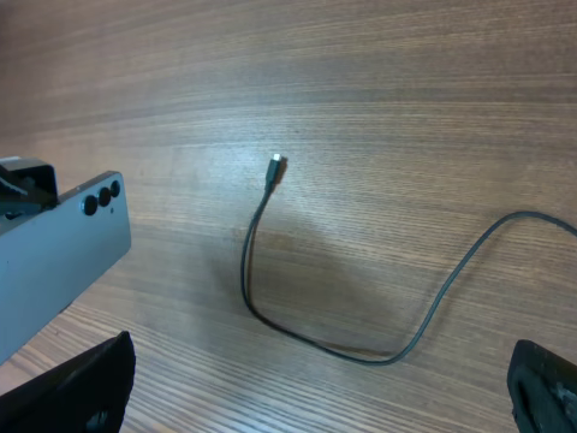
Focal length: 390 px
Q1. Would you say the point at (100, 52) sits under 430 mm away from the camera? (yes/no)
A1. no

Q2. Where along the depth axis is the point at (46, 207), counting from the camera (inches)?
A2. 9.8

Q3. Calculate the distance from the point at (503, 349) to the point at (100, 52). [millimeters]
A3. 655

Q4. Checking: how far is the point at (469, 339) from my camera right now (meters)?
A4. 0.303

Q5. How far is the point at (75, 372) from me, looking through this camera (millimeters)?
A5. 77

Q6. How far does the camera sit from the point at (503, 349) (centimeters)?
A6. 29.0

